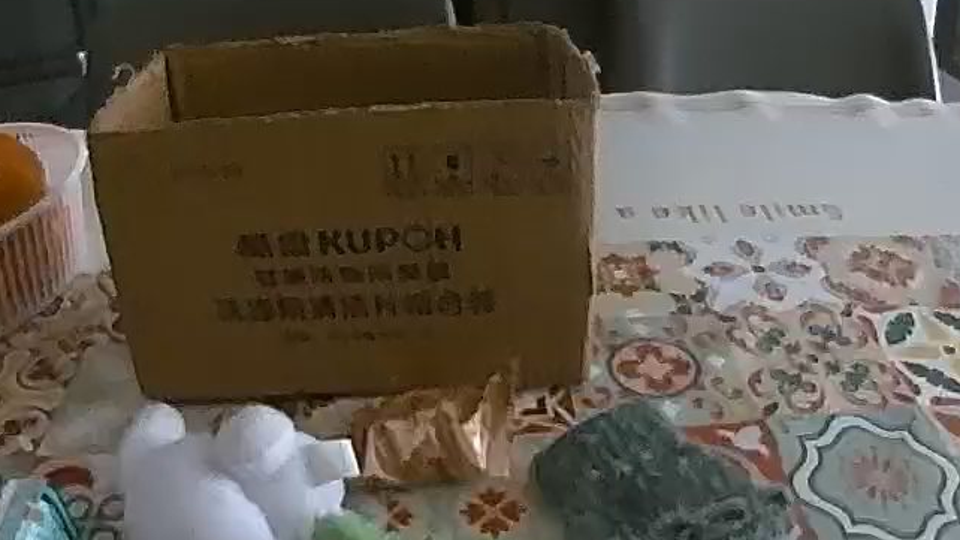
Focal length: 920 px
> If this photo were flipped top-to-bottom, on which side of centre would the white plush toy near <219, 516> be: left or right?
Left.
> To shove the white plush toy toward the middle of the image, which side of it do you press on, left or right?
Left.
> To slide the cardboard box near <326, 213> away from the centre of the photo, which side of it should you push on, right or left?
Right.
